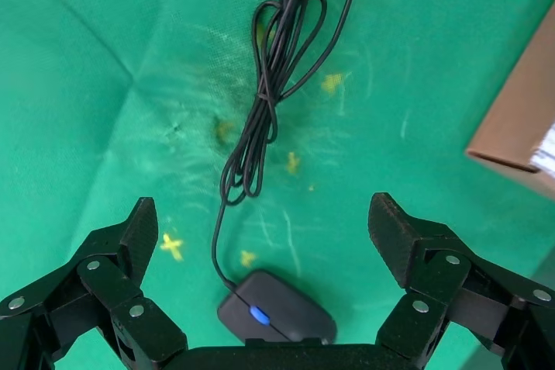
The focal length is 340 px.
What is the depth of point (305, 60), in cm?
19.0
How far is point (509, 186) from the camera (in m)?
0.277
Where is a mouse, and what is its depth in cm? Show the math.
Pixel: (276, 307)
Edge pixels: (220, 304), (322, 307)
Size in the image = √((322 - 220)² + (307 - 304)²) = 102 px
Real size ≈ 7.8 cm
Depth = focal length · real size / size in the image = 340 · 7.8 / 102 = 26.0 cm
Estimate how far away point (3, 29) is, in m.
0.148
